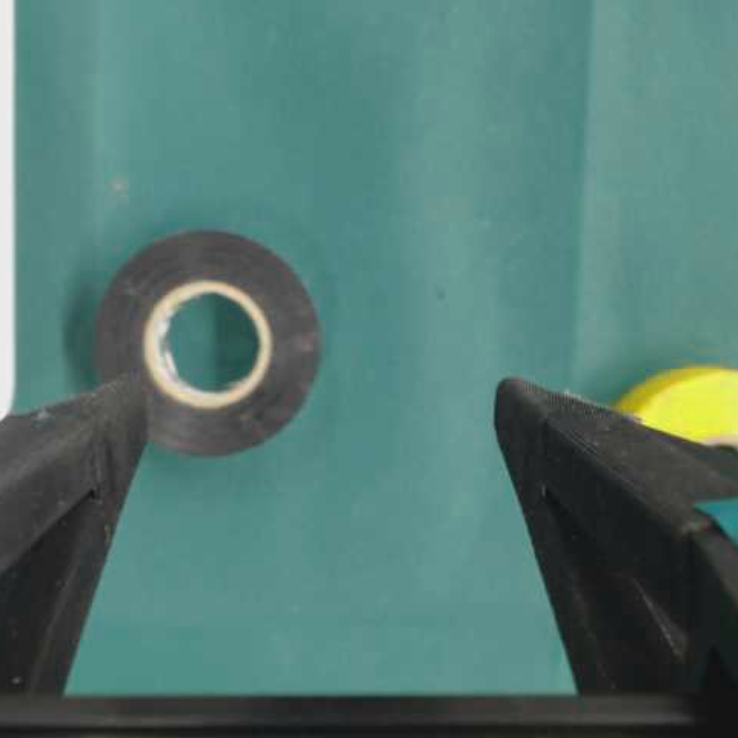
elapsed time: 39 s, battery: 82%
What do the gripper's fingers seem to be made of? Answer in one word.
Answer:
Plastic
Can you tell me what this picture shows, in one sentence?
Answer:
Two black gripper fingers reach over a teal surface with a roll of dark tape on the left and a bright yellow round object partly hidden on the right.
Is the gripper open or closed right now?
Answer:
The gripper is open, with a wide gap between its two fingers.
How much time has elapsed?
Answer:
The elapsed time is 39 seconds.
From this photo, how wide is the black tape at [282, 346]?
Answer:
Roughly 2.6 inches
